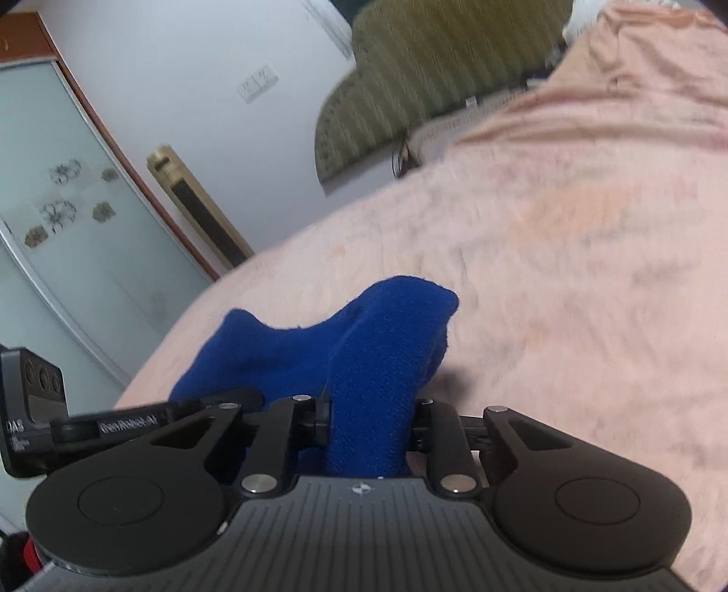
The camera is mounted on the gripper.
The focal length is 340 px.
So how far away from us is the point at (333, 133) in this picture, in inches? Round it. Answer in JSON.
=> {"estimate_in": 49}
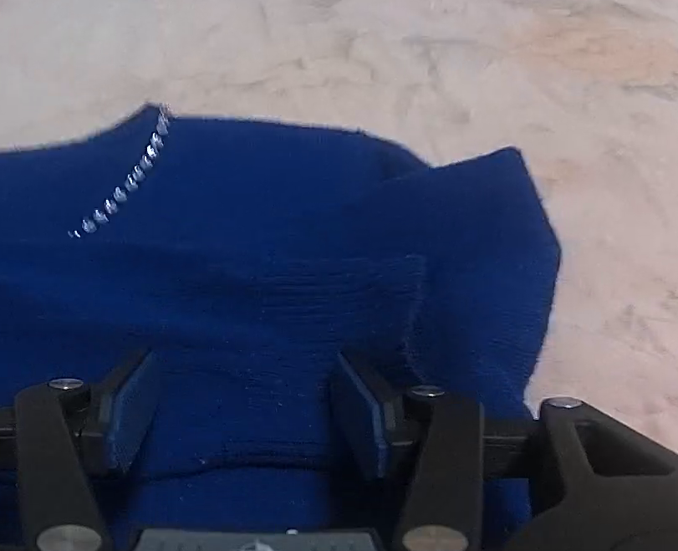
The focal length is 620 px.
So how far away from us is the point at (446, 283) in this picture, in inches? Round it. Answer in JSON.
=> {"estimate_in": 7}
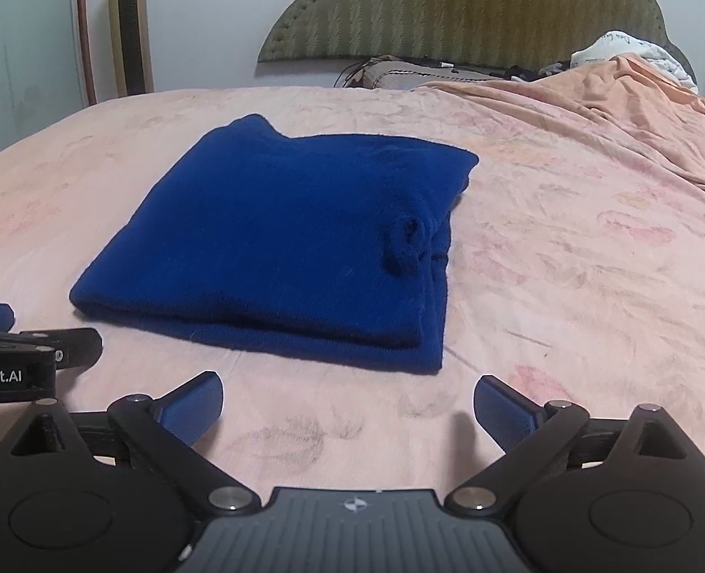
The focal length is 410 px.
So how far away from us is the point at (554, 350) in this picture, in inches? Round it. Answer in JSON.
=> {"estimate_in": 8}
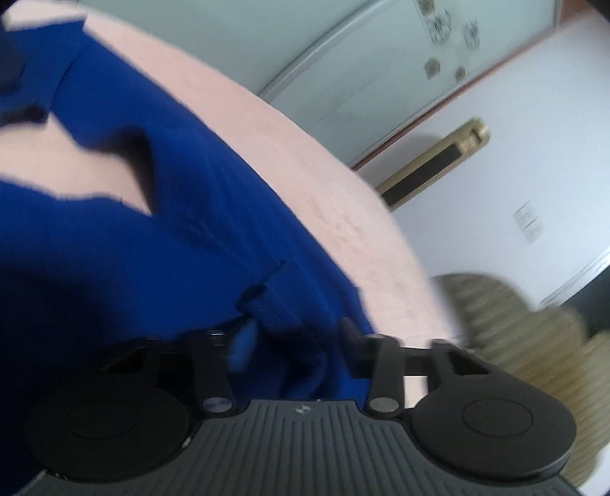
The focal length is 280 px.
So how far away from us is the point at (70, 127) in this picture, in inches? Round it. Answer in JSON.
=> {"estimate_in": 4}
